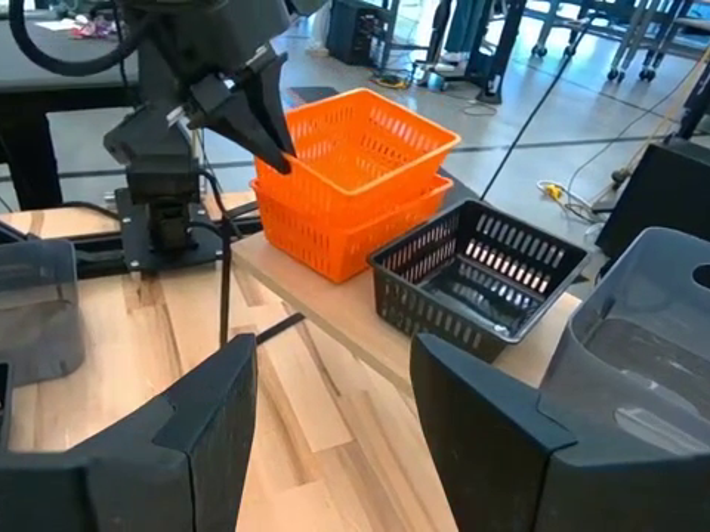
[request] Starting from the centre of the picture, which direction leads away from the grey basket at [669, 348], left or right?
[reply] left
[request] Does the right side of the frame lie nearer to the grey basket at [669, 348] than the left side does?
[reply] yes
